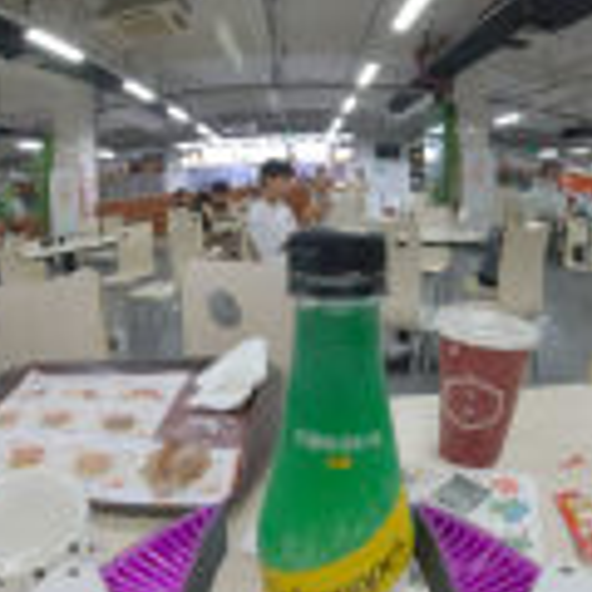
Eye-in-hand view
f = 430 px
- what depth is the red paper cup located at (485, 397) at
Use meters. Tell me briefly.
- Approximately 0.31 m.
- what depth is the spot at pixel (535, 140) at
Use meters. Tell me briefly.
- Approximately 6.67 m.
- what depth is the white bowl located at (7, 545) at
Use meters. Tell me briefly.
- Approximately 0.19 m.
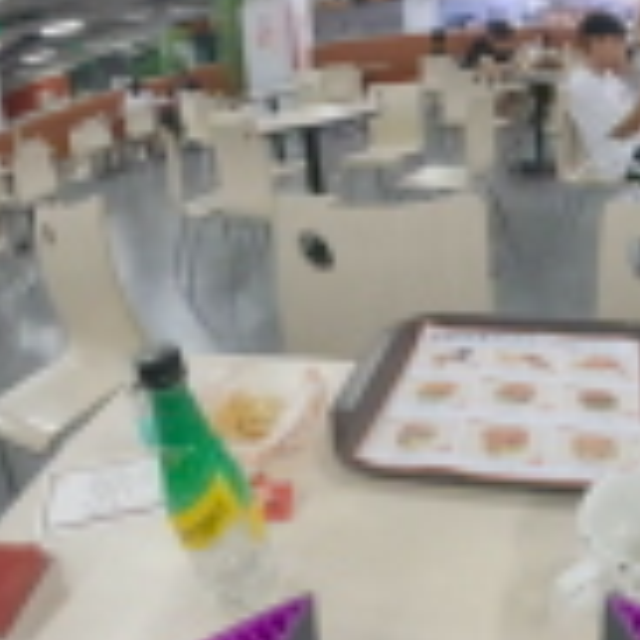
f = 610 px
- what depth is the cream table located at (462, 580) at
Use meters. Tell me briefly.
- Approximately 0.43 m.
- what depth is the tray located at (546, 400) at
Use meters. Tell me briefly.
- Approximately 0.60 m.
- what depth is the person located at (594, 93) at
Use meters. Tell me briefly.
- Approximately 2.29 m.
